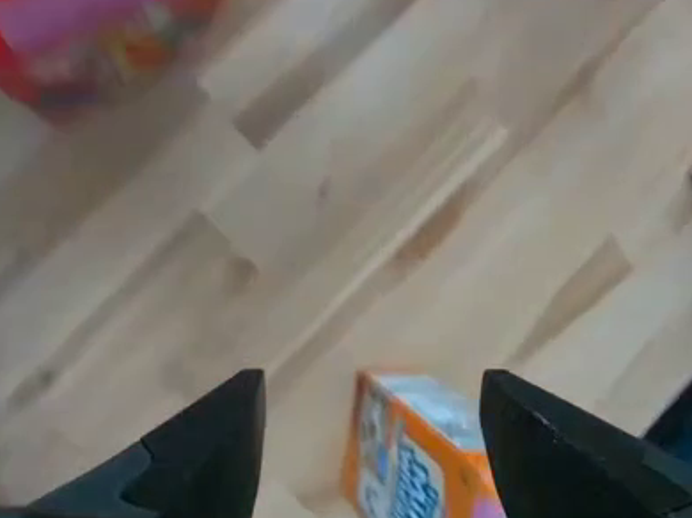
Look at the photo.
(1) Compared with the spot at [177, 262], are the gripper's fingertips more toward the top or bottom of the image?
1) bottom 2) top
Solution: 1
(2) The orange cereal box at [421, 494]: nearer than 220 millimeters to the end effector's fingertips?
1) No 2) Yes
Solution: 2
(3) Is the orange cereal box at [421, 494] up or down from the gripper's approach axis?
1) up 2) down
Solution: 2
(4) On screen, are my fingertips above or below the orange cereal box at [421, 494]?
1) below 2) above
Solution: 2
